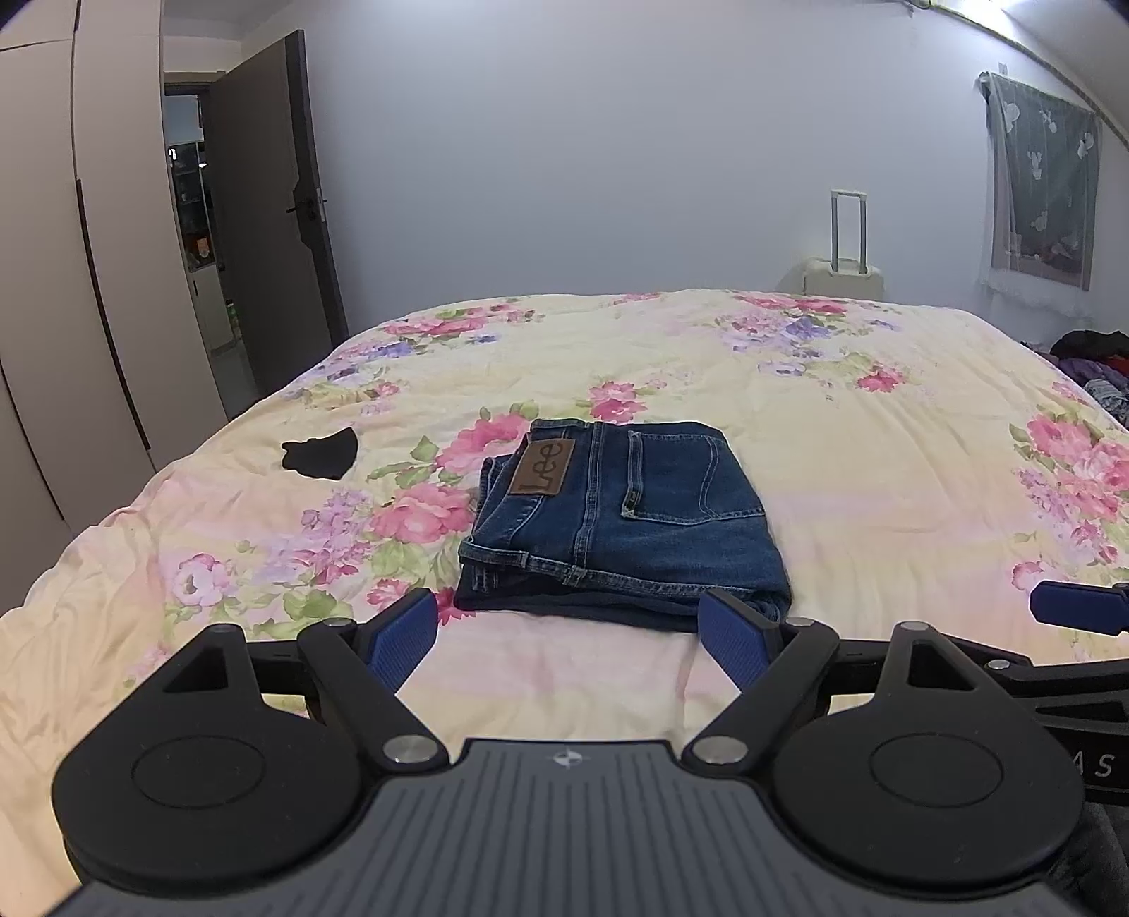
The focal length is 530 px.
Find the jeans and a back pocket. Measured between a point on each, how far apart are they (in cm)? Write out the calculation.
Jeans: at (656, 517), depth ≈ 43.8 cm
Back pocket: at (684, 479), depth ≈ 49.2 cm
Gap across the image ≈ 4.8 cm
Depth gap = 49.2 - 43.8 = 5.4 cm
Total distance = √(gap across the image² + depth gap²) = √(4.8² + 5.4²) = 7.2 cm
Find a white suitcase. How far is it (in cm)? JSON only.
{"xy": [844, 278], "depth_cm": 184.2}
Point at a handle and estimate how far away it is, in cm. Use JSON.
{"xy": [837, 195], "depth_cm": 173.8}
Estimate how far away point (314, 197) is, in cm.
202.1
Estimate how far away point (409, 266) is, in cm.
238.0
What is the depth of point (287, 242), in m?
2.188
